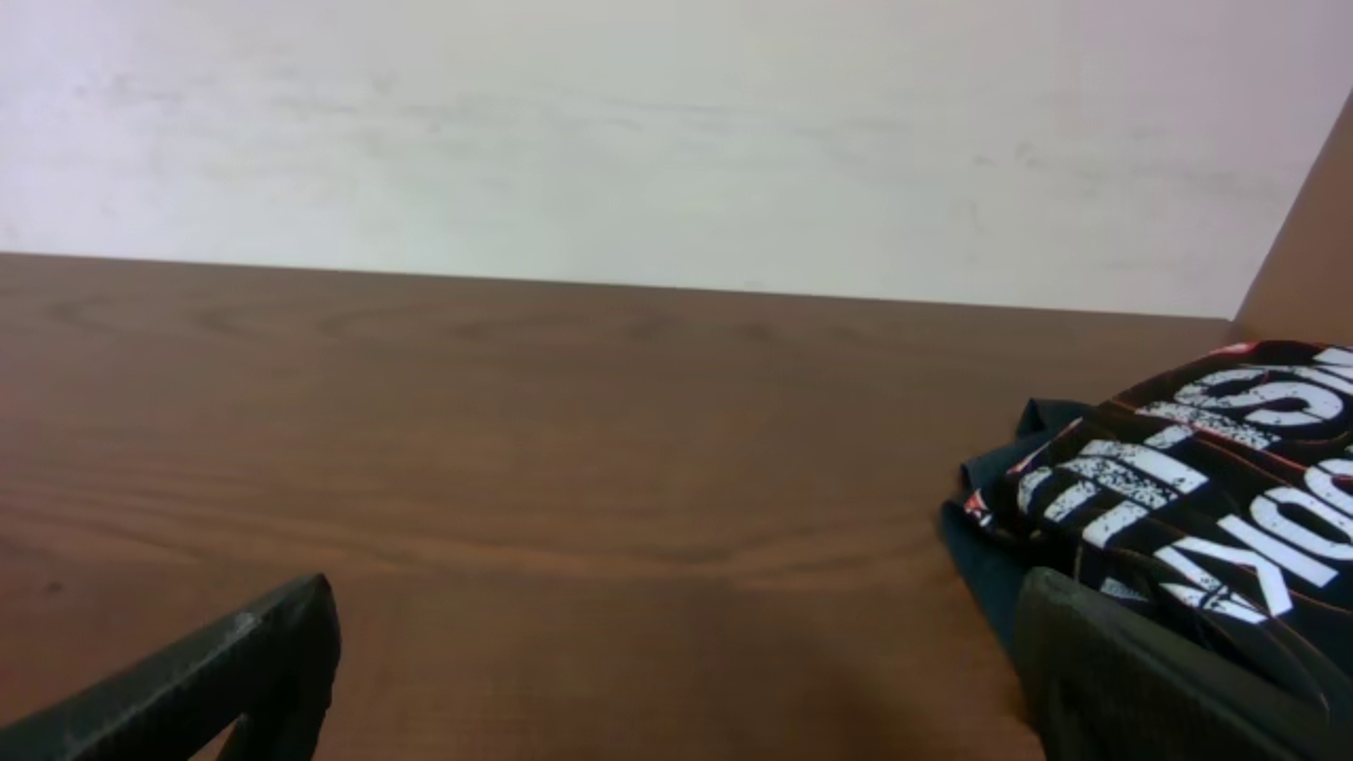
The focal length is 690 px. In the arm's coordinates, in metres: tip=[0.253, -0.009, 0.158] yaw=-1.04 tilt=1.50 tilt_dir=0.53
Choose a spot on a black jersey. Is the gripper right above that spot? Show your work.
Black jersey: pixel (1184, 497)
Going straight down, the gripper lands: below the image
Gap right in the image ≈ 0.188 m
Gap up in the image ≈ 0.130 m
Image right, in the arm's axes = (cos(yaw), sin(yaw)) = (cos(-1.04), sin(-1.04)) = (0.506, -0.862)
Image up, in the arm's axes = (-sin(yaw), cos(yaw)) = (0.862, 0.506)
Move = gap right × image right + gap up × image up = 0.188 × (0.506, -0.862) + 0.130 × (0.862, 0.506) = (0.207, -0.096) m
New position = tip + move = (0.253, -0.009) + (0.207, -0.096) = (0.460, -0.105) m
Length of the move = √(0.207² + (-0.096)²) = 0.228 m
Lined up (within 0.02 m)? 0.228 ≥ 0.02, so no
